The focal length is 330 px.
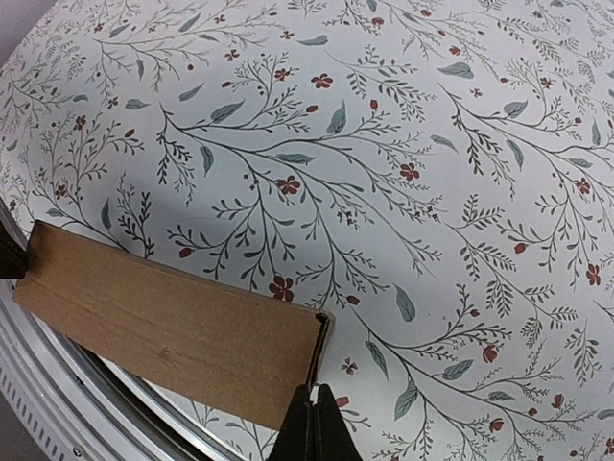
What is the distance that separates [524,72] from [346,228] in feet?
0.759

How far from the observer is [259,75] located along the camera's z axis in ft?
0.857

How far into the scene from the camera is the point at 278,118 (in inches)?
9.81

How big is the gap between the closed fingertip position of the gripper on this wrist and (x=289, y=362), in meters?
0.027

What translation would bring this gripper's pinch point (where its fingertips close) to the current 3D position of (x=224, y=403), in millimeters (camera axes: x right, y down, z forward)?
(-35, 18, 24)

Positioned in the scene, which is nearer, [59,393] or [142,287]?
[142,287]

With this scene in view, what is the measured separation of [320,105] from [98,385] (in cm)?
29.9

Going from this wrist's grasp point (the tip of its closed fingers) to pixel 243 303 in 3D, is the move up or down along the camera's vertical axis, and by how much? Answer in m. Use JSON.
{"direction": "up", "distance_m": 0.023}

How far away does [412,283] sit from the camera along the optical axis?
0.692ft

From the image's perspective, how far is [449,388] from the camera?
0.192 m

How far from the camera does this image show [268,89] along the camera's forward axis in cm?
25.7

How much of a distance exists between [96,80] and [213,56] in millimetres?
150

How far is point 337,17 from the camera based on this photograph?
0.270m

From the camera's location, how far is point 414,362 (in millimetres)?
199

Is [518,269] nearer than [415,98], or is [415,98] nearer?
[518,269]

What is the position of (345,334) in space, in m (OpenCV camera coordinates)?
(0.025, 0.070, 0.208)

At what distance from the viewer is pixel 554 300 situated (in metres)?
0.195

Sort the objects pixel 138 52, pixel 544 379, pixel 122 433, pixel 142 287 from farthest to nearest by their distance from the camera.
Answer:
pixel 138 52 > pixel 122 433 > pixel 544 379 > pixel 142 287

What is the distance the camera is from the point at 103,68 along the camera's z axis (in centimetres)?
29.3

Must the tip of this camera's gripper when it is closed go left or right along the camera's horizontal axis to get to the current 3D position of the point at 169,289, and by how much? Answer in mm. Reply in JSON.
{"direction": "left", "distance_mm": 61}

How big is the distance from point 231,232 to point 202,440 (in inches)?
6.26

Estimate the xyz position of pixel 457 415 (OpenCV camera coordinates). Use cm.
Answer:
(10.4, 13.0, 18.6)

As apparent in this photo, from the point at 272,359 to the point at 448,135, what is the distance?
206 mm

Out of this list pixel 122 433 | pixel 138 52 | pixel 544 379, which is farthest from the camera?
pixel 138 52

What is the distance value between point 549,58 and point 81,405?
0.557m

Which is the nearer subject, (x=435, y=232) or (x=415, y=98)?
(x=435, y=232)

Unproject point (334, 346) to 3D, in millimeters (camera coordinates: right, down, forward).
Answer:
(17, 78, 207)
